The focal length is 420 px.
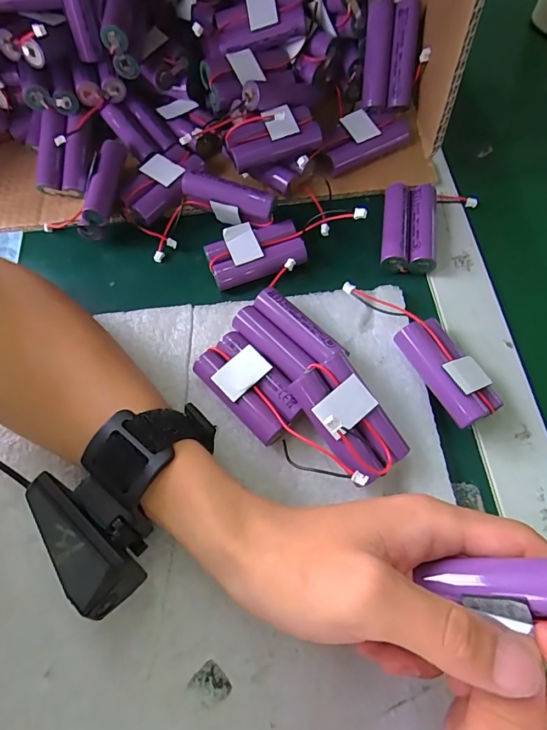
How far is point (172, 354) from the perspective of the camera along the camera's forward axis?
0.270 m

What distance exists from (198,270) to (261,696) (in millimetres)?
255

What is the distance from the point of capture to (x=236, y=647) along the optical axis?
20.6 cm

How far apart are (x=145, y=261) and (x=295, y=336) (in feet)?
0.461

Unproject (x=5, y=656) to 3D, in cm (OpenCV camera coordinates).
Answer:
(-13.2, 14.3, 20.9)

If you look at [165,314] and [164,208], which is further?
[164,208]

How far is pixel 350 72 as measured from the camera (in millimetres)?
337

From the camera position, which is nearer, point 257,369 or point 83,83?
point 257,369

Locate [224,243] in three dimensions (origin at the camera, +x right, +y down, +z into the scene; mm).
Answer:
(-34, -85, 297)

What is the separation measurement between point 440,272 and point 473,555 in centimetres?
19.7

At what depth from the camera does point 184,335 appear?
27.6cm

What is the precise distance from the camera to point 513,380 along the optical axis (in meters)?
0.263

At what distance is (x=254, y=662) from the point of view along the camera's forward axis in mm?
203

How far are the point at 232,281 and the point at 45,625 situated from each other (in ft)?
0.731

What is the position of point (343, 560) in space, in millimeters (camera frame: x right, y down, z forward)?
(24, 66, 144)

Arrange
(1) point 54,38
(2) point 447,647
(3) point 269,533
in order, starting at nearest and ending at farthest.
(2) point 447,647 < (3) point 269,533 < (1) point 54,38

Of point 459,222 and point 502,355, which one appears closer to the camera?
point 502,355

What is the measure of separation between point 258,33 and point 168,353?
0.246 meters

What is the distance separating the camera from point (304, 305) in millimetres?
284

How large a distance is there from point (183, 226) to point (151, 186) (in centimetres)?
3.6

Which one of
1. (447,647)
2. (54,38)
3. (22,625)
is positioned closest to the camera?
(447,647)

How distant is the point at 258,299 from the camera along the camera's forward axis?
10.37 inches

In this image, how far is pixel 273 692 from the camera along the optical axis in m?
0.198
